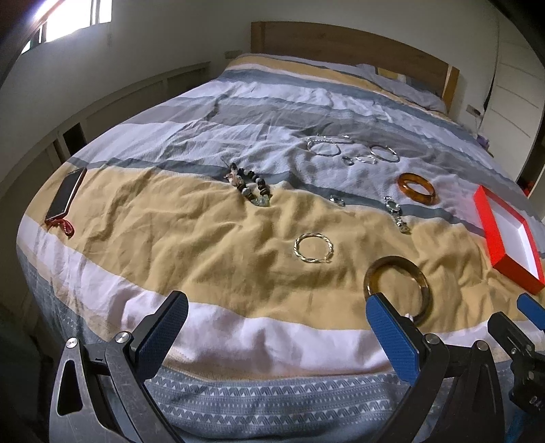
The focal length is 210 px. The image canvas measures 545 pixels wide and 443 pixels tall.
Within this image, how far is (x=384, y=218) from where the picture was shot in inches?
9.69

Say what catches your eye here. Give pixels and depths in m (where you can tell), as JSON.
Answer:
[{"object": "beaded bracelet", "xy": [250, 188]}, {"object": "low wall ledge", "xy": [112, 112]}, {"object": "watch", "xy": [395, 213], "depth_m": 0.260}, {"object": "empty red box", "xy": [504, 234]}, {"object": "phone", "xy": [64, 198]}, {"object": "amber bangle", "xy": [416, 188]}]

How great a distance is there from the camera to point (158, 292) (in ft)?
0.577

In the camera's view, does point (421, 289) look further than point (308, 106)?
No

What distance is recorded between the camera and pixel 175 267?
7.64 inches

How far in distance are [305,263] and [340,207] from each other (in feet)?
0.327

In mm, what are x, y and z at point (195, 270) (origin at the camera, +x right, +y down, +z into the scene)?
(-80, 37, 193)

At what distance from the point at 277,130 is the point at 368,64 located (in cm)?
157.3

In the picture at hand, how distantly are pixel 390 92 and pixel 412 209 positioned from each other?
1.383 m

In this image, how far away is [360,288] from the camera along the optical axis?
0.588 feet

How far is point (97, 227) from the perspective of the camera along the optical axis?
213mm

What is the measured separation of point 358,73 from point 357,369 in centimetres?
163.9

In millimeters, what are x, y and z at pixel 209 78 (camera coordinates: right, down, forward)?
(-679, -1563, 1635)

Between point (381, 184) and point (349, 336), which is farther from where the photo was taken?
point (381, 184)

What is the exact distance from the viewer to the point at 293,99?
23.44 inches

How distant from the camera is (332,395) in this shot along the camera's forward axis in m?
0.112

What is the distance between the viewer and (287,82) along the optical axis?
0.845 meters

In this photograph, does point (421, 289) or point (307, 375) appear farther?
point (421, 289)
